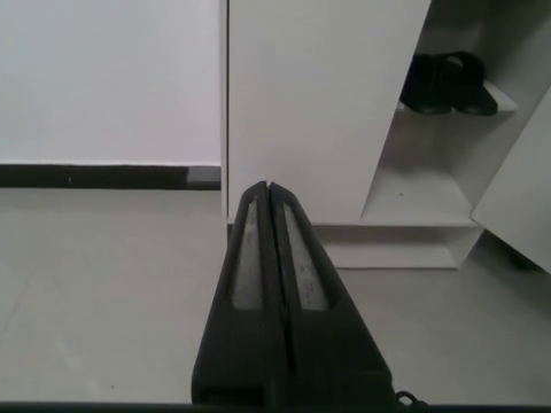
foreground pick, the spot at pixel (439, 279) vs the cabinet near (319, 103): cabinet near (319, 103)
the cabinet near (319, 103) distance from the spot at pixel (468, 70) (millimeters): 281
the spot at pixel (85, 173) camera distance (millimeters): 772
